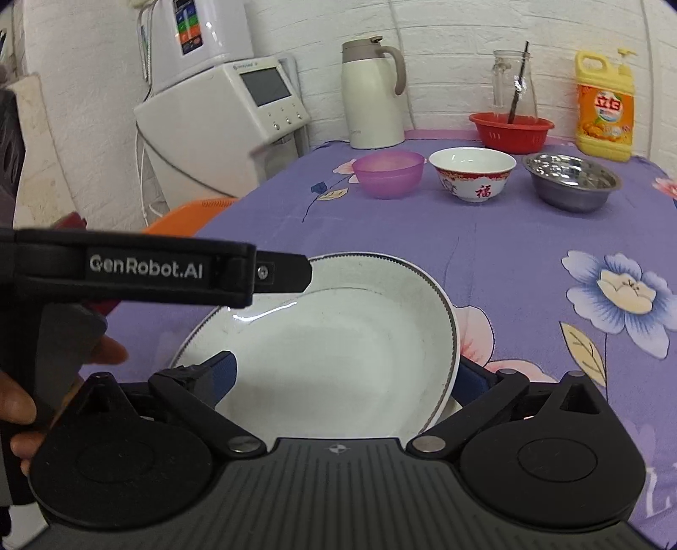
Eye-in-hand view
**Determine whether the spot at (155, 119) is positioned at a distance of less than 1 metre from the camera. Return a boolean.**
true

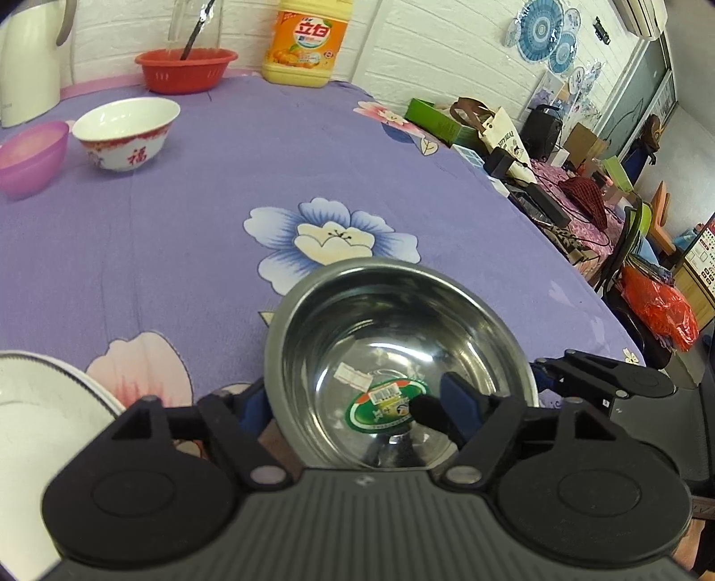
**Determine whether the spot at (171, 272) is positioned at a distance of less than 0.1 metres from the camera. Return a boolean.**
false

